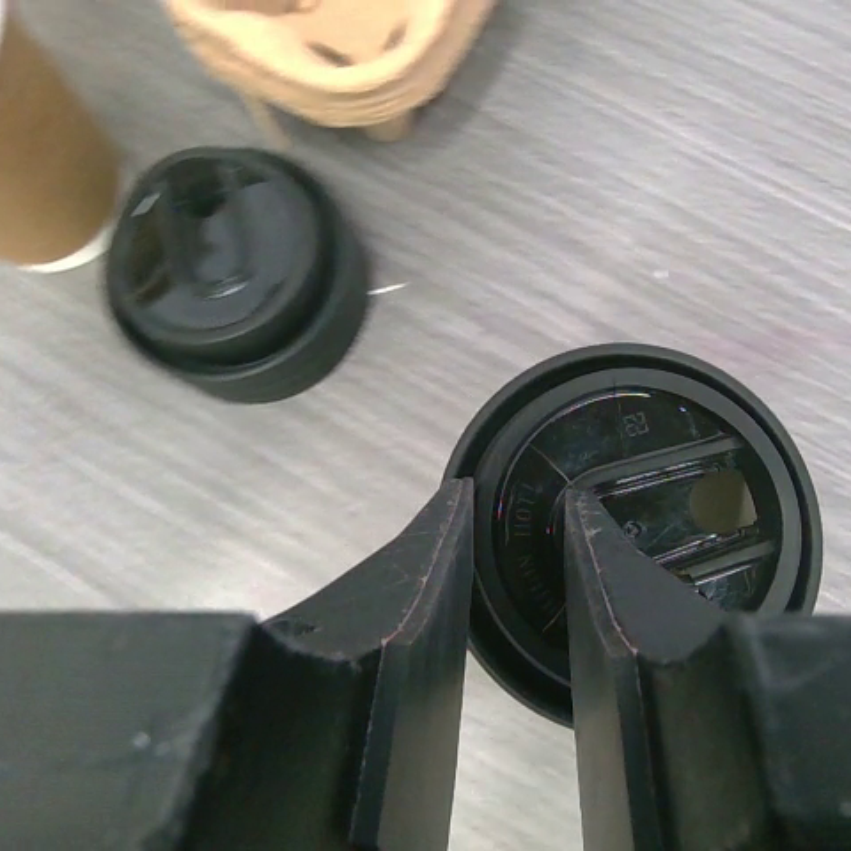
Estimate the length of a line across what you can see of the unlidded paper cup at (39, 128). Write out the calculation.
True size ≈ 8.1 cm
Endpoints: (39, 48), (39, 270)
Size in the image = 270 − 48 = 222 px
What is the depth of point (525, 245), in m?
0.273
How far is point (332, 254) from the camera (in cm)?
23.9
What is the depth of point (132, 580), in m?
0.248
